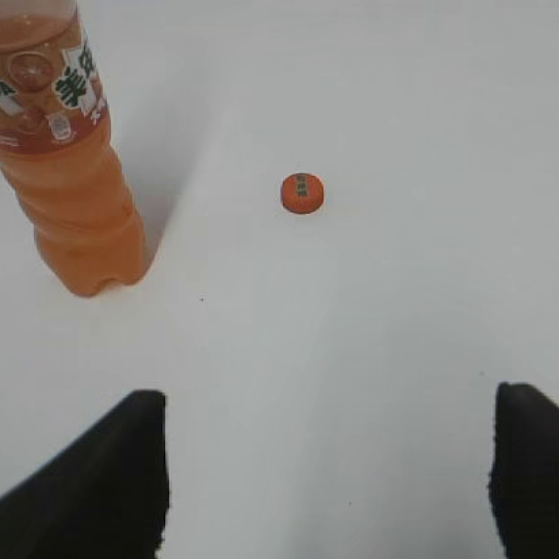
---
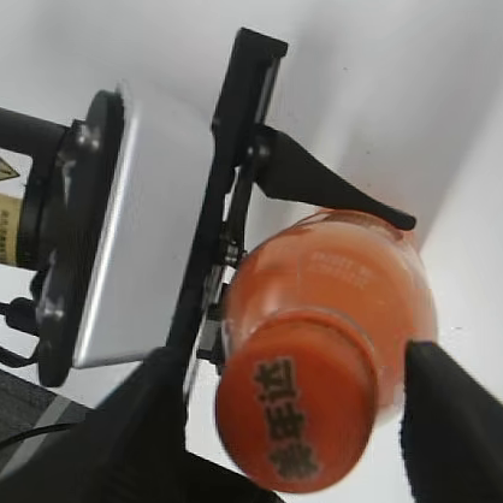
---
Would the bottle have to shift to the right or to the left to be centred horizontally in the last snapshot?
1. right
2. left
2. left

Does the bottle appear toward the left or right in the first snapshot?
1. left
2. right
1. left

